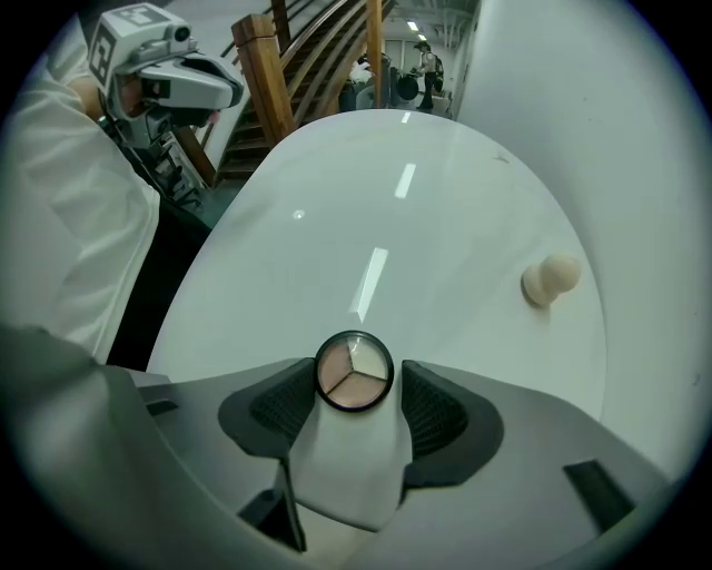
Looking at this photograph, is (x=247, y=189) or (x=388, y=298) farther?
(x=247, y=189)

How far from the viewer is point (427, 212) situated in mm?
171

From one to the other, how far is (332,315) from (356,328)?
22 mm

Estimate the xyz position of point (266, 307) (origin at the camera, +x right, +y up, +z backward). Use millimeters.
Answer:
(-81, -23, -137)

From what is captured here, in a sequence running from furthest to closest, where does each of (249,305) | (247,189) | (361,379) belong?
(247,189) → (249,305) → (361,379)

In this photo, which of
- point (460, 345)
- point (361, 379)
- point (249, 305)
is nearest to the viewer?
point (361, 379)

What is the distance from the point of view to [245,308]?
13.8cm

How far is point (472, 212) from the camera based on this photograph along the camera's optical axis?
0.169m

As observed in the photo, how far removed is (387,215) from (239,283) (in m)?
0.168

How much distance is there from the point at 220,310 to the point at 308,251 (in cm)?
10.7

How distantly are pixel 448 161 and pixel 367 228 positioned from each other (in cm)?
19.9

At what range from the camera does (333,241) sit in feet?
0.529

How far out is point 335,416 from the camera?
10.1 cm

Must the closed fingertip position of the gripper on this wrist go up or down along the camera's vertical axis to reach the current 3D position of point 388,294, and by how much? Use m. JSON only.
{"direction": "up", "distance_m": 0.043}

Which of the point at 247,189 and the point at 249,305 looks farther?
the point at 247,189

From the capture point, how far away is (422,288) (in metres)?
0.136

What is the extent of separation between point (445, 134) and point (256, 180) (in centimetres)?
38.2

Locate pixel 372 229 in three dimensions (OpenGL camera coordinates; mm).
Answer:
(14, 52, -164)

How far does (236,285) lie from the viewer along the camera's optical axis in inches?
5.82

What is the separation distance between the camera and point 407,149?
23.2 centimetres

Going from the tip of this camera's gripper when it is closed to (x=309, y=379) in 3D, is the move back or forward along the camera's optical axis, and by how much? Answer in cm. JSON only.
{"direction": "back", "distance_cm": 2.0}

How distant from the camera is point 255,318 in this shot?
134 millimetres

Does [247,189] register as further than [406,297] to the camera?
Yes

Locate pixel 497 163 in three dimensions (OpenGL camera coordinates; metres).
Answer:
(0.263, 0.223, -0.222)

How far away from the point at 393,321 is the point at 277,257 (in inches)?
4.89

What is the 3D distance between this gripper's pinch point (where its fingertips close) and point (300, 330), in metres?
0.047

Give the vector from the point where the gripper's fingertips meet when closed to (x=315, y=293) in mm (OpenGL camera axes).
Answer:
(-29, 43, -34)
